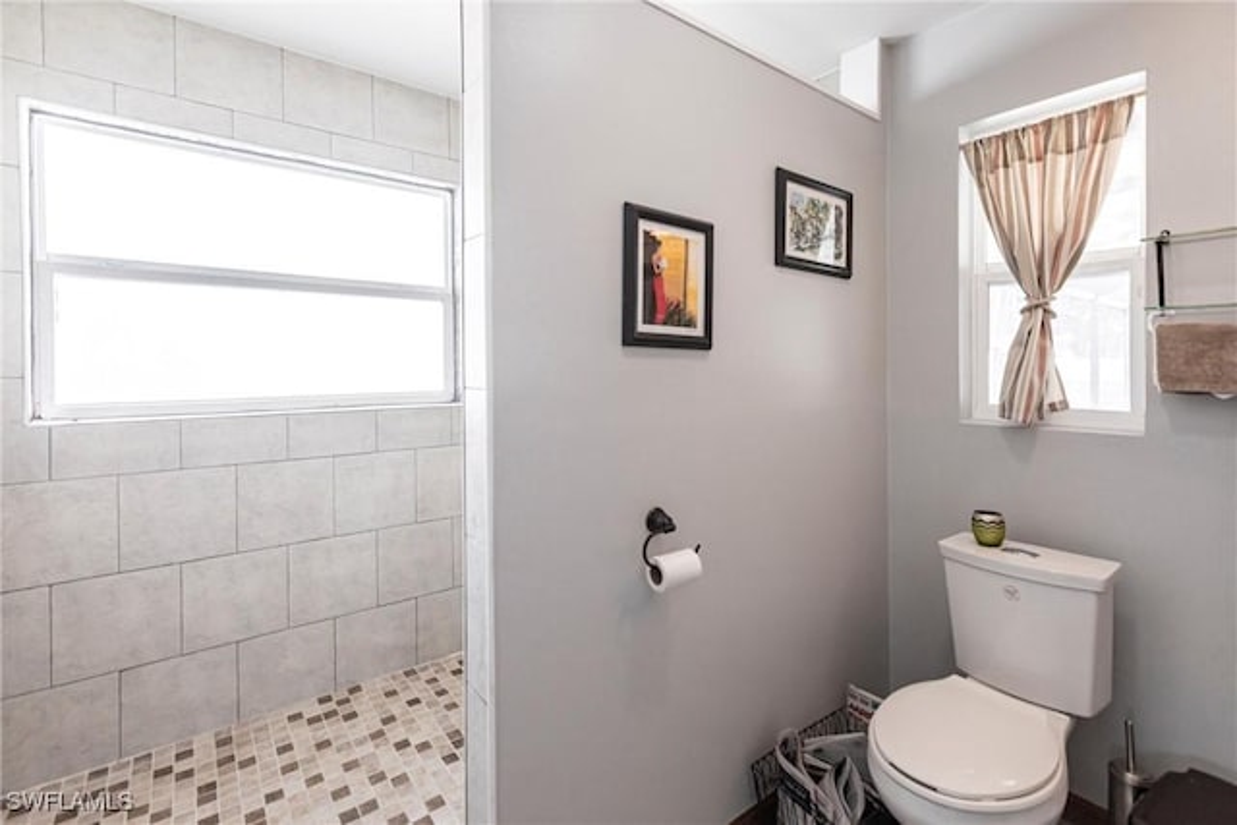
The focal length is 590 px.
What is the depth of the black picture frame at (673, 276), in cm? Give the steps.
Endpoints: (667, 211), (665, 348)
Physical size: about 35.9 cm
Size in the image = sqrt((667 - 665)^2 + (348 - 211)^2) = 137 px
Depth = focal length * physical size / size in the image = 590 * 35.9 / 137 = 154.6 cm
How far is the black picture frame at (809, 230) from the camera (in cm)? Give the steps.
Endpoints: (776, 167), (849, 279)
Physical size: about 44.1 cm
Size in the image = sqrt((849 - 776)^2 + (279 - 167)^2) = 134 px
Depth = focal length * physical size / size in the image = 590 * 44.1 / 134 = 194.2 cm
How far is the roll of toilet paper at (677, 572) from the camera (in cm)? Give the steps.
Endpoints: (647, 576), (702, 563)
Physical size: about 14.2 cm
Size in the image = sqrt((702 - 647)^2 + (576 - 563)^2) = 57 px
Depth = focal length * physical size / size in the image = 590 * 14.2 / 57 = 147.0 cm
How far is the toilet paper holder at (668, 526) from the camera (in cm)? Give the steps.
Endpoints: (654, 506), (654, 565)
Physical size: about 15.3 cm
Size in the image = 565 - 506 = 59 px
Depth = focal length * physical size / size in the image = 590 * 15.3 / 59 = 153.0 cm
